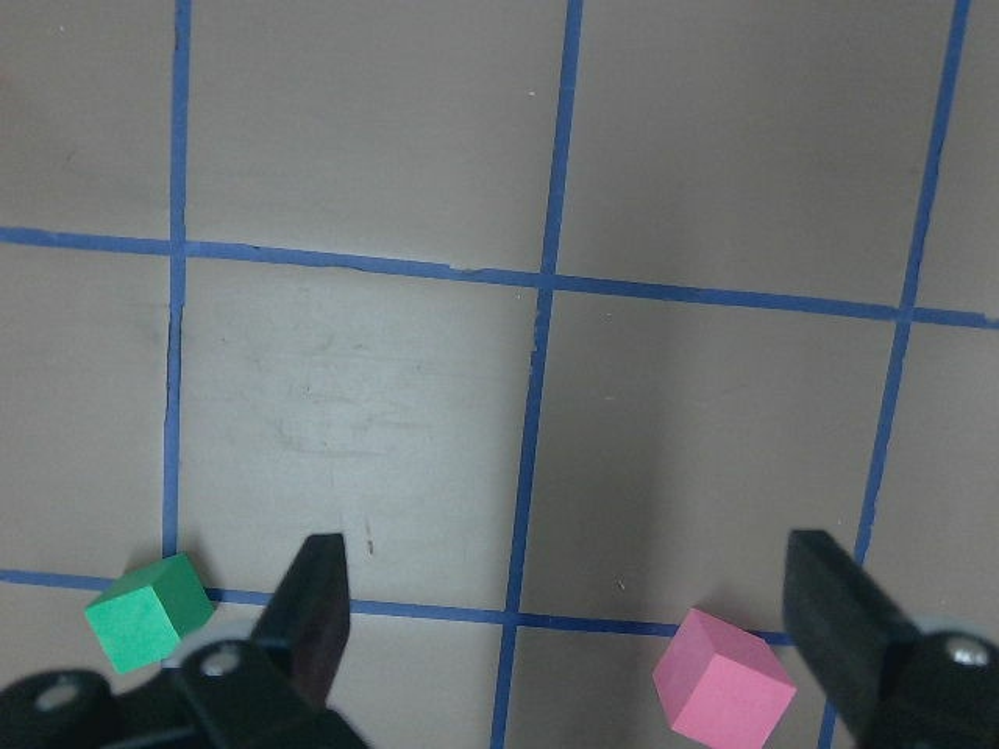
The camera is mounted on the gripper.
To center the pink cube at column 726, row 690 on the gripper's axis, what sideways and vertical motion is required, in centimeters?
11.9cm to the right and 22.3cm down

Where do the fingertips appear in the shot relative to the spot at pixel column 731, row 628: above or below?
Above

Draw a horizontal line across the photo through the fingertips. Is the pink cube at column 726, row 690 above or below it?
Below

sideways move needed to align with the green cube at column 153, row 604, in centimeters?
23.9cm to the left

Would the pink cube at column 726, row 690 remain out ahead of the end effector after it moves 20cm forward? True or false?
True

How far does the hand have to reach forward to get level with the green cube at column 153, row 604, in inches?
10.2in

